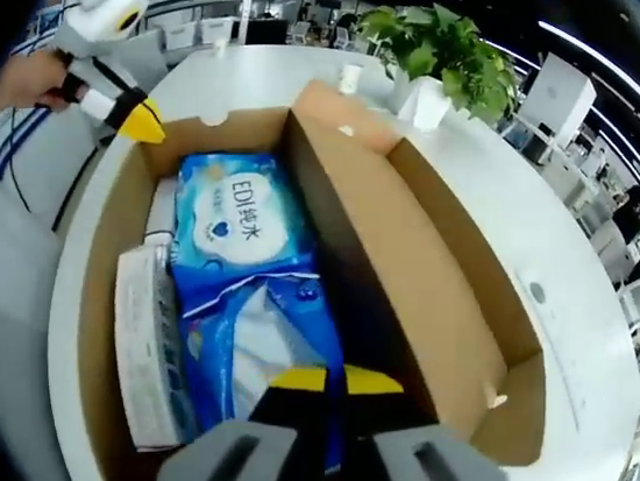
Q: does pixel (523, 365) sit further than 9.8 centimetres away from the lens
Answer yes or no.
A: yes
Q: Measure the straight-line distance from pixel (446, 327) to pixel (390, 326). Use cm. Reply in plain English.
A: Measured in 3D, the distance from pixel (446, 327) to pixel (390, 326) is 4.9 centimetres.
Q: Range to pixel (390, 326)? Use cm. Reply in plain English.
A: Relative to the camera, pixel (390, 326) sits at a depth of 10.4 centimetres.
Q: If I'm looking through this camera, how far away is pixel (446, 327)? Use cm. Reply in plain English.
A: From where the picture was taken, pixel (446, 327) is about 12.5 centimetres away.
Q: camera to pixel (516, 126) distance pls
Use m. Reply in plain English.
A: The distance from the camera to pixel (516, 126) is 2.553 metres.
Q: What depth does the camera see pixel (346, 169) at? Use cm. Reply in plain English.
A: The z-distance from the camera to pixel (346, 169) is 17.9 centimetres.
